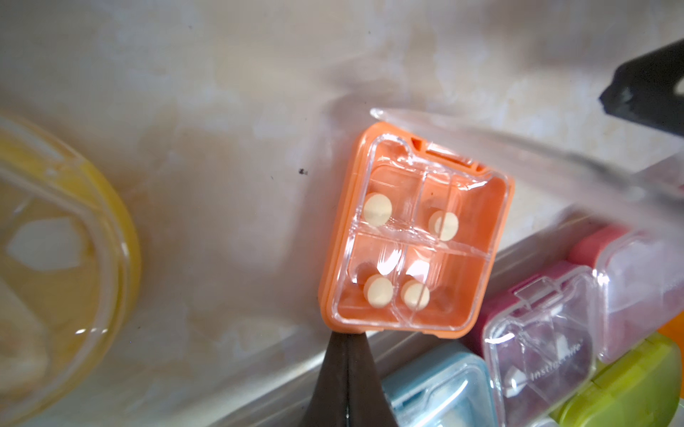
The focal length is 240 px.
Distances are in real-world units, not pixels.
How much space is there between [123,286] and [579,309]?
187 millimetres

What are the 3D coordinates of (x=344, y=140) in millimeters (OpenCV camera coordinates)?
(1, -23, 88)

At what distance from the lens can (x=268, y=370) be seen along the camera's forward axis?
0.094 m

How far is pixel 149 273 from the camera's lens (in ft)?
0.252

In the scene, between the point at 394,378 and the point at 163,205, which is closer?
the point at 163,205

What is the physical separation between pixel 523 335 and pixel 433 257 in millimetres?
59

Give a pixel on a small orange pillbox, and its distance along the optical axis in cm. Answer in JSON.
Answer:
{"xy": [414, 237], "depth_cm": 9.5}

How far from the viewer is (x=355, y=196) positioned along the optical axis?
81 millimetres

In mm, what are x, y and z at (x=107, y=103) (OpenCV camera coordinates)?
(-66, -28, 67)

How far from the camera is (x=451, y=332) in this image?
0.320 feet

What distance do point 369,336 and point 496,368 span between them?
5.8 centimetres

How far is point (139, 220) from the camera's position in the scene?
7.4 cm

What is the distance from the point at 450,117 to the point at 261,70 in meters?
0.075

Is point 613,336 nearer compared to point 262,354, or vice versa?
point 262,354

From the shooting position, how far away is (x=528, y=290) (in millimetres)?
111

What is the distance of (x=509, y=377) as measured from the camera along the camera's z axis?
11.0 cm

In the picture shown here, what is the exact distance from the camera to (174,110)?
72 mm

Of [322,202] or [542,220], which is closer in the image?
[322,202]
